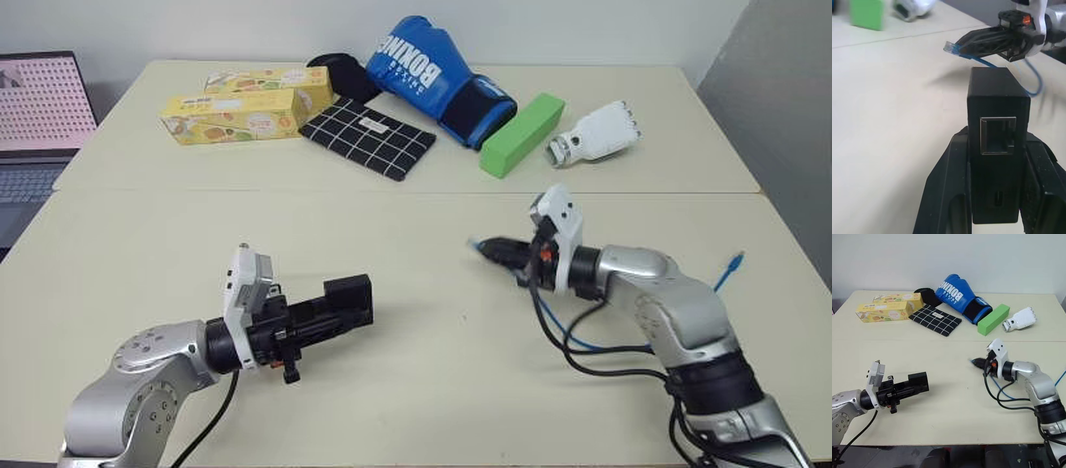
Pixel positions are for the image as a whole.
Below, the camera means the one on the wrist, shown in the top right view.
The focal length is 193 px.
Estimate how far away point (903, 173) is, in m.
0.159
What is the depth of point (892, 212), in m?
0.134
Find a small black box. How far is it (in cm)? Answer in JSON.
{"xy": [998, 122], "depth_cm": 6.6}
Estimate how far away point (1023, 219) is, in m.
0.074
